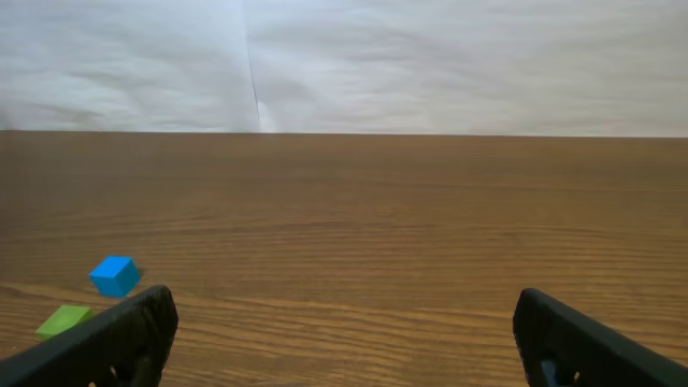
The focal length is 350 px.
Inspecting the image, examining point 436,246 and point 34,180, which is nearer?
point 436,246

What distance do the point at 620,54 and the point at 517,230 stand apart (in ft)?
1.139

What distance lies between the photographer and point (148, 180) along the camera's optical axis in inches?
20.28

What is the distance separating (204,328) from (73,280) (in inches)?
6.49

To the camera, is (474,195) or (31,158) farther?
(31,158)

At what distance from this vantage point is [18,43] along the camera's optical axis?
609 millimetres

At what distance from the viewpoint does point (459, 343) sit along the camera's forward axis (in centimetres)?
27.6

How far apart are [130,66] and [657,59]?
838mm

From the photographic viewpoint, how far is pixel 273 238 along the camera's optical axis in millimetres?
396

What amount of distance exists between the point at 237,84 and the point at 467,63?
38.3 cm

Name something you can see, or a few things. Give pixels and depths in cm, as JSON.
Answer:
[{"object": "blue cube", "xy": [114, 275], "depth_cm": 32.0}, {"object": "white backdrop", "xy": [430, 65], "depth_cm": 55.4}]

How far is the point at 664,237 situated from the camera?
1.218ft

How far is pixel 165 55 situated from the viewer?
0.595 metres

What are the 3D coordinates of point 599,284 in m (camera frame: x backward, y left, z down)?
(-0.321, -0.236, 0.080)

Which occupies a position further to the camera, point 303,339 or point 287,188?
point 287,188

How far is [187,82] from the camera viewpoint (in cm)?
61.7

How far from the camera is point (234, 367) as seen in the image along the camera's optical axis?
26.6cm

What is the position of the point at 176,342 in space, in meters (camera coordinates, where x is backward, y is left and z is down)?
(-0.285, 0.135, 0.118)
